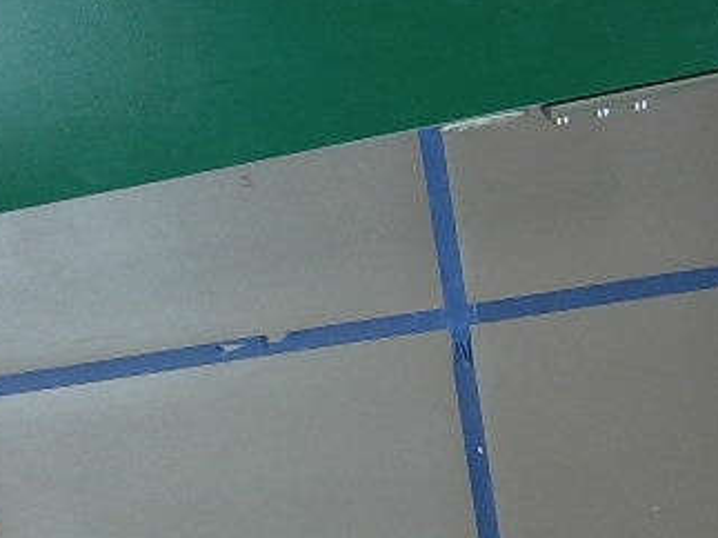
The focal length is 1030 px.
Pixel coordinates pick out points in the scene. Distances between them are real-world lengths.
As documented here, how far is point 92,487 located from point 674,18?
34.4 centimetres

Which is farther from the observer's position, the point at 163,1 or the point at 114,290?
the point at 114,290

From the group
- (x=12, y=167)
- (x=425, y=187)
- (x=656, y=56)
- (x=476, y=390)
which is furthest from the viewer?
(x=476, y=390)

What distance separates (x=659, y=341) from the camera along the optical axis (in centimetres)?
47.2

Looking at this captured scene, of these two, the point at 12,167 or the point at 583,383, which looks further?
the point at 583,383

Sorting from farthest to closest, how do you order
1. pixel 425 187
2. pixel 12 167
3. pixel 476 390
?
1. pixel 476 390
2. pixel 425 187
3. pixel 12 167

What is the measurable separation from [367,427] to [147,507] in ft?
0.38

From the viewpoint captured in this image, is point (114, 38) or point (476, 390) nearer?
point (114, 38)

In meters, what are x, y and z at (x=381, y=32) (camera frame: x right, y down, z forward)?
(0.008, -0.084, 0.360)

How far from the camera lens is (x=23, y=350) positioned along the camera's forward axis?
0.49 metres

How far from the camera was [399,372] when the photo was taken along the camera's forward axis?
0.48 meters

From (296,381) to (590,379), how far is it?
0.446 ft

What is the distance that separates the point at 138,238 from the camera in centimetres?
46.6

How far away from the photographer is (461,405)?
487 millimetres

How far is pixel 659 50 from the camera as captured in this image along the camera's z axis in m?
0.36

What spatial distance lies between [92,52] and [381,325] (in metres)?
0.18

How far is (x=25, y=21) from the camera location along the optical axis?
14.41 inches

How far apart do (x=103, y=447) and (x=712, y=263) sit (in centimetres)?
29.6

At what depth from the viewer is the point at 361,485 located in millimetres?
503

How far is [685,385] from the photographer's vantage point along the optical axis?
1.572ft

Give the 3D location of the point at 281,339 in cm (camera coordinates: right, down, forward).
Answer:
(-3.6, 3.2, 48.0)

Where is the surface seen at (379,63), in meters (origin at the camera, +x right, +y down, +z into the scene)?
(0.007, -0.073, 0.364)

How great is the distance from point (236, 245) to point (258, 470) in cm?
11.3
